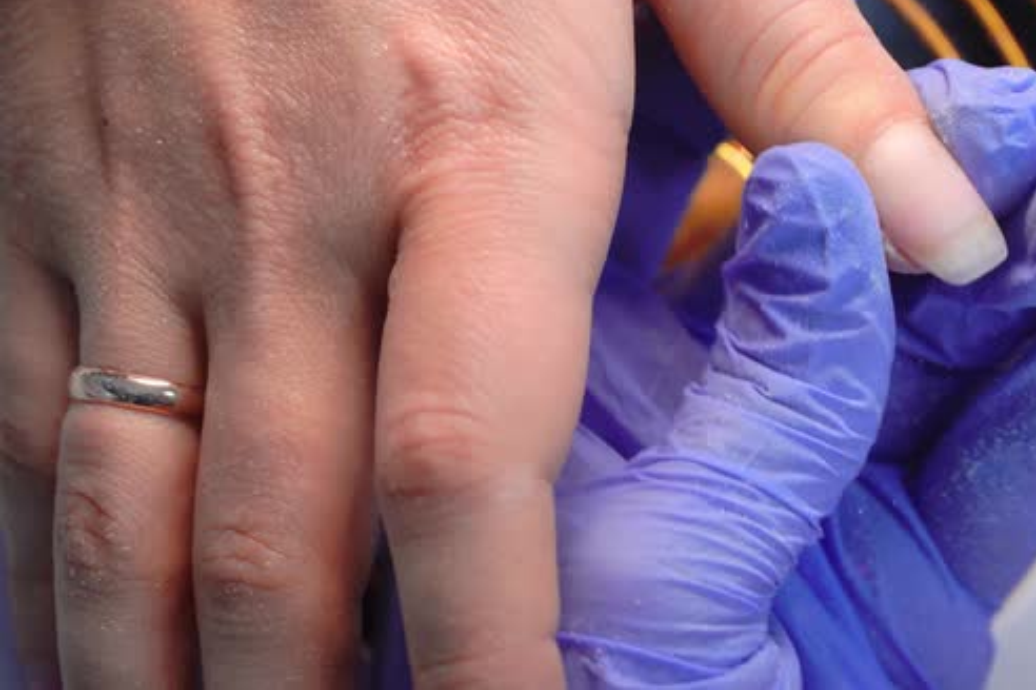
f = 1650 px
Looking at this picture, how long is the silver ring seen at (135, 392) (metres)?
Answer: 0.019 metres.
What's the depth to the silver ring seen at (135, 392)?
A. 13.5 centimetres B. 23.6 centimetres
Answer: B. 23.6 centimetres
